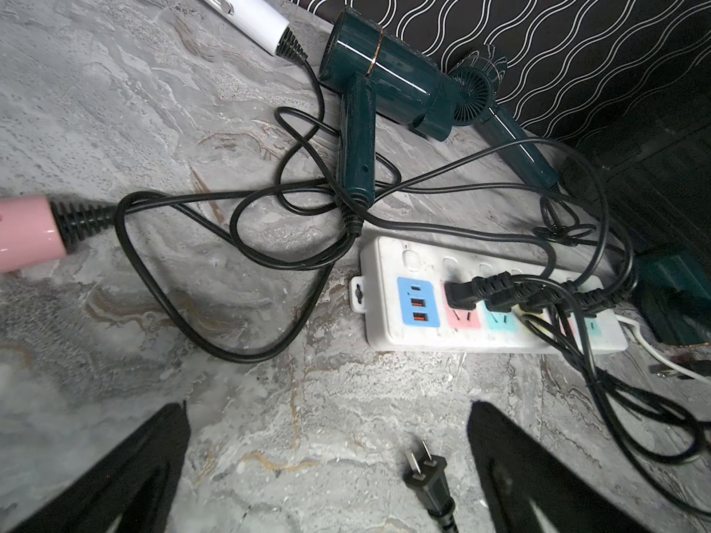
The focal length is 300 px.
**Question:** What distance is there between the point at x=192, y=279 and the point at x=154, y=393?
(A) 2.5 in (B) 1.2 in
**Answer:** (A) 2.5 in

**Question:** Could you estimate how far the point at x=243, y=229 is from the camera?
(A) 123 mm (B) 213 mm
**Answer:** (B) 213 mm

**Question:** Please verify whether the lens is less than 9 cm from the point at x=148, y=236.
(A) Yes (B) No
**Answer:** (B) No

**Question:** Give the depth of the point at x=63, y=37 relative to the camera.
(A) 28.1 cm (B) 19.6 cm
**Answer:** (B) 19.6 cm

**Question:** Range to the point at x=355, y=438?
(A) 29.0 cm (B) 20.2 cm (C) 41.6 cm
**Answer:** (B) 20.2 cm

